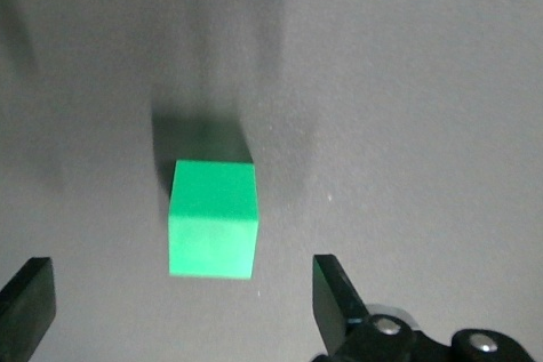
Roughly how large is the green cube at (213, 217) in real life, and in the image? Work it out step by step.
Actual size ≈ 4.8 cm
Opposite edges: (210, 277), (216, 163)
Size in the image = √((216 - 210)² + (277 - 163)²) = 114 px
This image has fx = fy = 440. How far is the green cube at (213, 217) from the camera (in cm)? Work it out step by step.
Depth = focal length × actual size / size in the image = 440 × 4.8 / 114 = 18.5 cm
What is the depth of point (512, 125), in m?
0.182
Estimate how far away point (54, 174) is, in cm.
20.2
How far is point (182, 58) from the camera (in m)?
0.170
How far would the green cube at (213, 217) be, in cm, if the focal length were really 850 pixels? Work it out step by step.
Depth = focal length × actual size / size in the image = 850 × 4.8 / 114 = 35.8 cm
